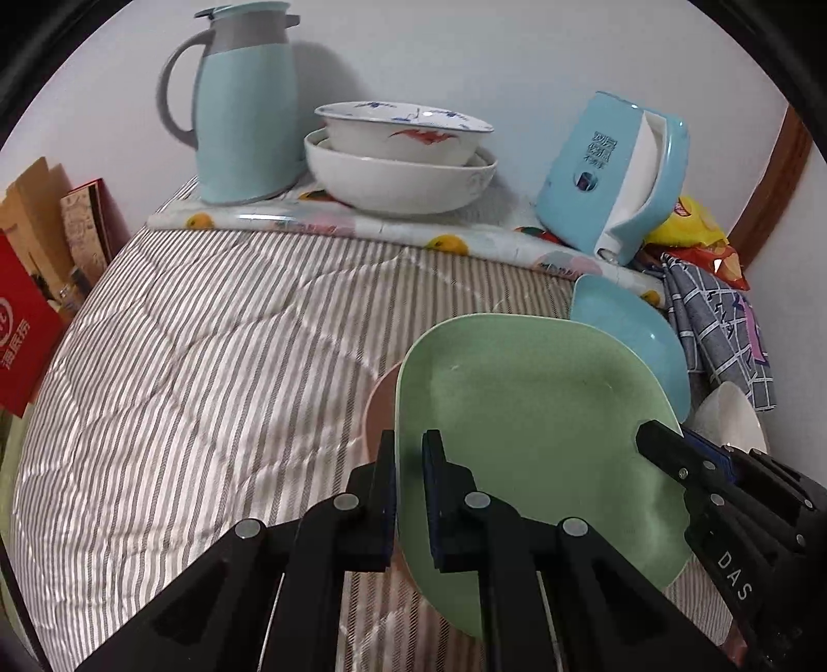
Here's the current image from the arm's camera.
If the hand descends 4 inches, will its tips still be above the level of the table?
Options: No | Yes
No
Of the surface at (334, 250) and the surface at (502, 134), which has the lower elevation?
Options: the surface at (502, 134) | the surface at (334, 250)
the surface at (334, 250)
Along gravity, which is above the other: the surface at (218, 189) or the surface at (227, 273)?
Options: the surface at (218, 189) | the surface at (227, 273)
the surface at (218, 189)
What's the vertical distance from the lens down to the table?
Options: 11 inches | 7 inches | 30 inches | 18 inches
7 inches
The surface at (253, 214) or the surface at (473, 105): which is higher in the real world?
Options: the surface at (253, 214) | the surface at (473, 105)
the surface at (473, 105)
